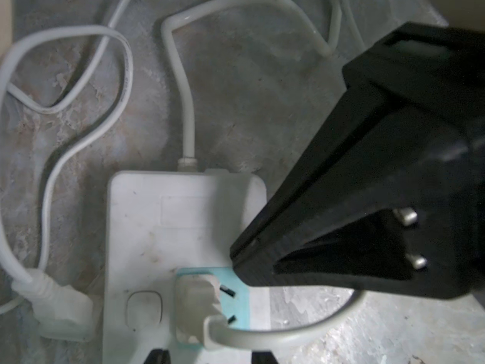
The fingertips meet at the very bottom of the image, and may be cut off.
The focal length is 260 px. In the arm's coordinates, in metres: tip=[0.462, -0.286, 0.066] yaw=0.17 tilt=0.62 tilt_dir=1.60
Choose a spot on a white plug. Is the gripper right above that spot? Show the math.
White plug: pixel (198, 300)
Spot straight below the gripper: (206, 340)
Error right in the picture ≈ -0.005 m
Error up in the picture ≈ 0.018 m
Picture right, in the arm's axes = (cos(yaw), sin(yaw)) = (cos(0.17), sin(0.17)) = (0.986, 0.169)
Picture up, in the arm's axes = (-sin(yaw), cos(yaw)) = (-0.169, 0.986)
Move = error right × picture right + error up × picture up = -0.005 × (0.986, 0.169) + 0.018 × (-0.169, 0.986) = (-0.008, 0.017) m
Goal = tip + move = (0.462, -0.286) + (-0.008, 0.017) = (0.454, -0.269) m
Distance to move = √((-0.008)² + 0.017²) = 0.019 m
Lined up (within 0.02 m)? 0.019 < 0.02, so yes
